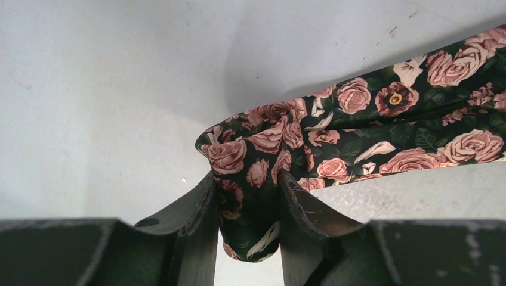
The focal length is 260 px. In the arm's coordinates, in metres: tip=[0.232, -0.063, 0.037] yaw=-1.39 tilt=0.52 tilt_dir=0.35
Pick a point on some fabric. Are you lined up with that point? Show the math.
Fabric: pixel (412, 117)
Spot straight below the gripper: (250, 173)
Offset right in the image ≈ 0.096 m
Offset up in the image ≈ 0.029 m
Image right, in the arm's axes = (cos(yaw), sin(yaw)) = (cos(-1.39), sin(-1.39)) = (0.180, -0.984)
Image up, in the arm's axes = (-sin(yaw), cos(yaw)) = (0.984, 0.180)
Move = offset right · image right + offset up · image up = 0.096 · (0.180, -0.984) + 0.029 · (0.984, 0.180) = (0.046, -0.089) m
New position = tip + move = (0.232, -0.063) + (0.046, -0.089) = (0.278, -0.152) m
Length of the move = √(0.046² + (-0.089)²) = 0.100 m
Lined up (within 0.02 m)? 0.100 ≥ 0.02, so no
